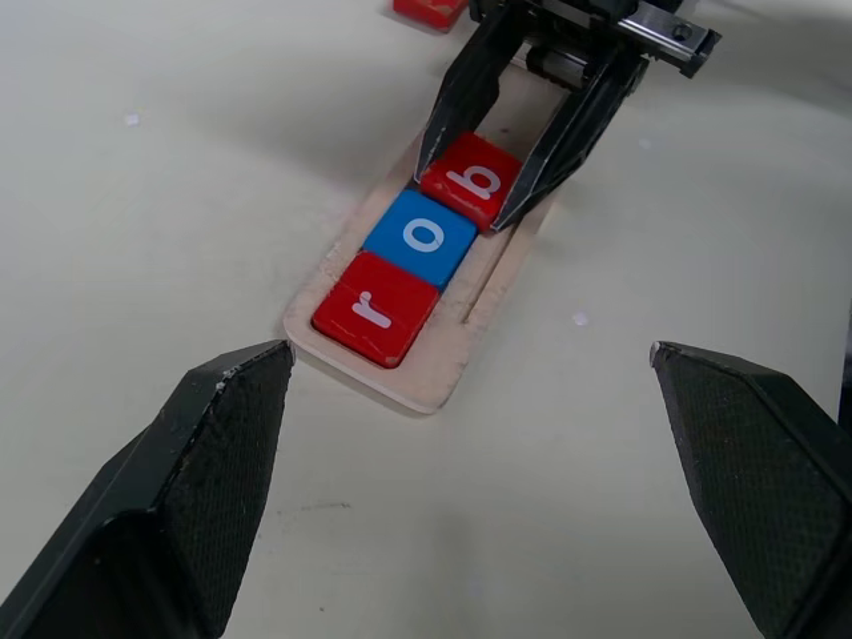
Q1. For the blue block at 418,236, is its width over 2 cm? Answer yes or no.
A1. yes

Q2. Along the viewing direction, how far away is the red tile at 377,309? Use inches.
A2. roughly 6.9 in

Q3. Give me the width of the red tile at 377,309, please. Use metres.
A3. roughly 0.032 m

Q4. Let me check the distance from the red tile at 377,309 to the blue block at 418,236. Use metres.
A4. roughly 0.032 m

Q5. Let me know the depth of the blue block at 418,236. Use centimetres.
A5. roughly 18.7 cm

